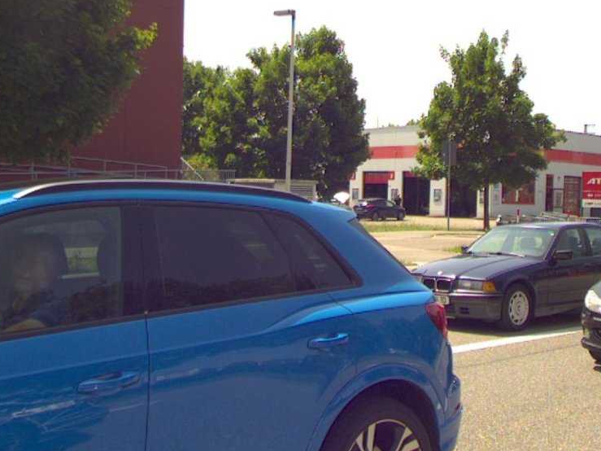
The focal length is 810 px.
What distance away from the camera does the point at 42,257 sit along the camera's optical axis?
2.86 metres

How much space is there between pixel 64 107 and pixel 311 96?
2450 cm

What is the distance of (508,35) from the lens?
34.4 metres

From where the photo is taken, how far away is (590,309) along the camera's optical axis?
25.9 feet

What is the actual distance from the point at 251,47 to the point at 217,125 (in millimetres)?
4552

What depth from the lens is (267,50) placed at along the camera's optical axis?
39.3m

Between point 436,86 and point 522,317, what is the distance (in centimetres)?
2683

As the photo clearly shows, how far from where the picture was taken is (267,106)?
36612mm

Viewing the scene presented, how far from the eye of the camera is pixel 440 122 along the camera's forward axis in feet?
115

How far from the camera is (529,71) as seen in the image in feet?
114

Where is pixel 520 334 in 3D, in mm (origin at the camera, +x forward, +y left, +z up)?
(9943, -2663, -1268)

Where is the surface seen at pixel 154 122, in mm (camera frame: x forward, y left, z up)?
(28678, 5271, 3556)

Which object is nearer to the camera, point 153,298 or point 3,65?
point 153,298

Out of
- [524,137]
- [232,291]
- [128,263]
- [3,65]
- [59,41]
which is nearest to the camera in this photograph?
[128,263]

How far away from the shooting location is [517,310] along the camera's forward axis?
10.3m

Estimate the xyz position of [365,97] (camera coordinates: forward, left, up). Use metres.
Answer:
(38.32, -3.05, 5.86)

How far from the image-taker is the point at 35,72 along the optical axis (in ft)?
38.6

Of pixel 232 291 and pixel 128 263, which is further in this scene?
pixel 232 291

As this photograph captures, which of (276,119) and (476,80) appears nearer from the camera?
(476,80)

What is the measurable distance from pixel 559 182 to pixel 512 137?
3254 cm

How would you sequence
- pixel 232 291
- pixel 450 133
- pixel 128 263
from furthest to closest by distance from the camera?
1. pixel 450 133
2. pixel 232 291
3. pixel 128 263

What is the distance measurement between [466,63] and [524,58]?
2421mm

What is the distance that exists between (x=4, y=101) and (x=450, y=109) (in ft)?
84.9
